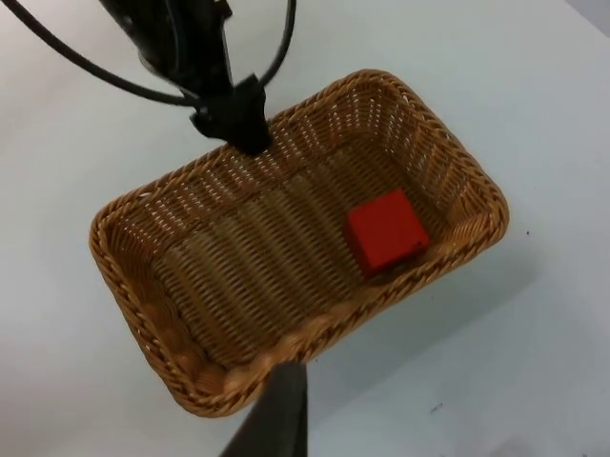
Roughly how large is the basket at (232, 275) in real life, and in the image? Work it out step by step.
Physical span ≈ 29.4 cm
Opposite edges: (132, 334), (446, 130)
Span in the image = sqrt((446 - 132)^2 + (334 - 130)^2) = 374 px
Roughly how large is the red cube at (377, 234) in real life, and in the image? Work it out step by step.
Physical span ≈ 5.8 cm
Opposite edges: (351, 248), (416, 216)
Span in the image = sqrt((416 - 351)^2 + (248 - 216)^2) = 72 px
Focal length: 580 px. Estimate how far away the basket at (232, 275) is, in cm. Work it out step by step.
Distance = focal length * physical span / span in the image = 580 * 29.4 / 374 = 45.6 cm
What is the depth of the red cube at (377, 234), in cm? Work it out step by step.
Distance = focal length * physical span / span in the image = 580 * 5.8 / 72 = 46.7 cm
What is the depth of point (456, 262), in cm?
43.8
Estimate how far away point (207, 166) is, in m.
0.472
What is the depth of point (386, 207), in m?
0.451
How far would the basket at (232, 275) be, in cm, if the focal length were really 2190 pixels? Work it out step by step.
Distance = focal length * physical span / span in the image = 2190 * 29.4 / 374 = 172.2 cm
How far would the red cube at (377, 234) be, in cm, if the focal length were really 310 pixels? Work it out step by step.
Distance = focal length * physical span / span in the image = 310 * 5.8 / 72 = 25.0 cm
